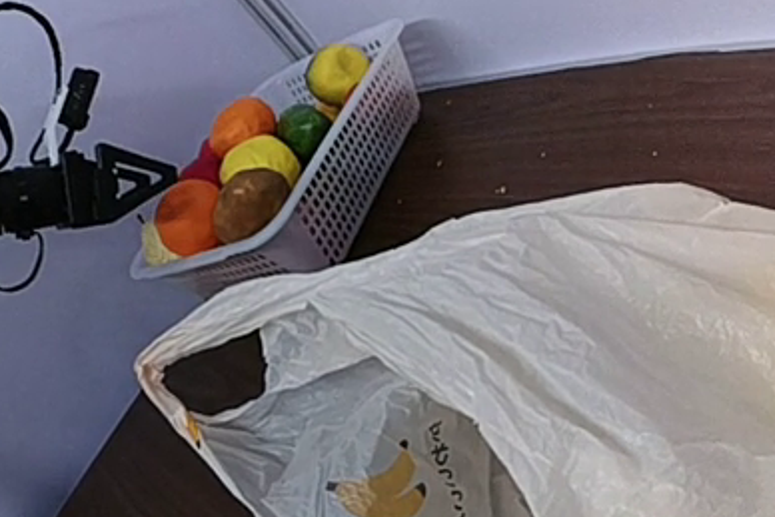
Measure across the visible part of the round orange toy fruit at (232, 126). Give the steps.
Real size ≈ 7.0 cm
Edges: (209, 137), (271, 109)
Size in pixels = √((271 − 209)² + (137 − 109)²) = 68 px
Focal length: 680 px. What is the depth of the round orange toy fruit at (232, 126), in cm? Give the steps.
Depth = focal length × real size / size in pixels = 680 × 7.0 / 68 = 70.0 cm
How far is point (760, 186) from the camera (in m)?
0.390
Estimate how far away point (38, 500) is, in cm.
75.1
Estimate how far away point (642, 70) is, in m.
0.545
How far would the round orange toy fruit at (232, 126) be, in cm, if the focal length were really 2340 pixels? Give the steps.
Depth = focal length × real size / size in pixels = 2340 × 7.0 / 68 = 240.9 cm
